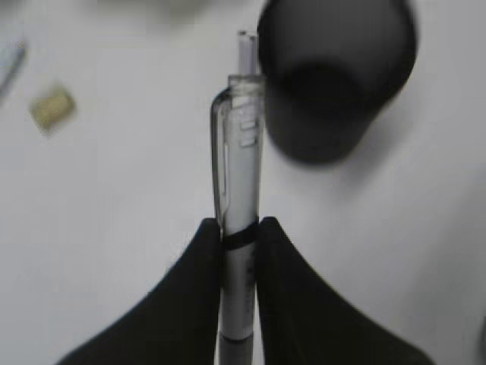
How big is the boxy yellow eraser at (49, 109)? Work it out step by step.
Actual size ≈ 3.2 cm
Endpoints: (35, 120), (69, 95)
Size in the image = √((69 - 35)² + (120 - 95)²) = 42 px
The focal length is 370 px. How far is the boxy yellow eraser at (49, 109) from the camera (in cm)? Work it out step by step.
Depth = focal length × actual size / size in the image = 370 × 3.2 / 42 = 28.2 cm
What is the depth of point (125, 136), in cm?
27.8
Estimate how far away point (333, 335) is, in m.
0.062
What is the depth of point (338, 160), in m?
0.261
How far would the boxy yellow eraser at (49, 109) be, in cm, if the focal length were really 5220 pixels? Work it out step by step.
Depth = focal length × actual size / size in the image = 5220 × 3.2 / 42 = 397.7 cm
